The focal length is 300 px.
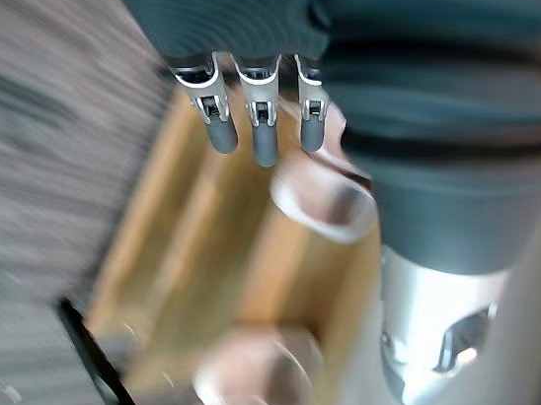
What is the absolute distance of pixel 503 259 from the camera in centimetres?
6.8

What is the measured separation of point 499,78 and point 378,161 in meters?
0.03

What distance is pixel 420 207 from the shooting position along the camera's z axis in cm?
6.8

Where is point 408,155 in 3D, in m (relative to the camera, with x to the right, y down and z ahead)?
(0.030, -0.010, 0.062)

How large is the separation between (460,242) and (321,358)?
0.50m

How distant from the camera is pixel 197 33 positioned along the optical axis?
0.232ft

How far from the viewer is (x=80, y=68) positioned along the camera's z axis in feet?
1.96

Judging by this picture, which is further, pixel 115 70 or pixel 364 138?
pixel 115 70

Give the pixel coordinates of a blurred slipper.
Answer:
(322,200)

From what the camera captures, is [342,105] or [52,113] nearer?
[342,105]

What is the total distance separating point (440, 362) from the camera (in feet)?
0.31

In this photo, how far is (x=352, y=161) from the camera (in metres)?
0.08

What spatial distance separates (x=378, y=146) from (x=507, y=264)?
0.141 feet

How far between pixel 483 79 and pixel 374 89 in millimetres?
19

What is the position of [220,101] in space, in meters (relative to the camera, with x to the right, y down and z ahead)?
(-0.022, -0.045, 0.132)

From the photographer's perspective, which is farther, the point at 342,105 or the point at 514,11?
the point at 342,105

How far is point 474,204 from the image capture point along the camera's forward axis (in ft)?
0.20

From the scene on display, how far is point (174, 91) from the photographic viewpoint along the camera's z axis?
0.73 m
